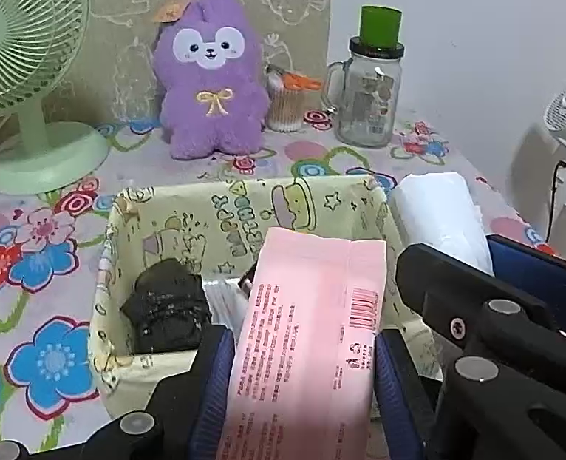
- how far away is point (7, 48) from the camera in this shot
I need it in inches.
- 13.8 in
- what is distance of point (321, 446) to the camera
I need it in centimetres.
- 10.4 cm
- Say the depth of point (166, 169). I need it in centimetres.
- 53.4 cm
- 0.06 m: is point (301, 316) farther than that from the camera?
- yes
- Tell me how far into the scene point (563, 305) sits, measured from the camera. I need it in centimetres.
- 10.7 cm
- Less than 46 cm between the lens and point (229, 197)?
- yes
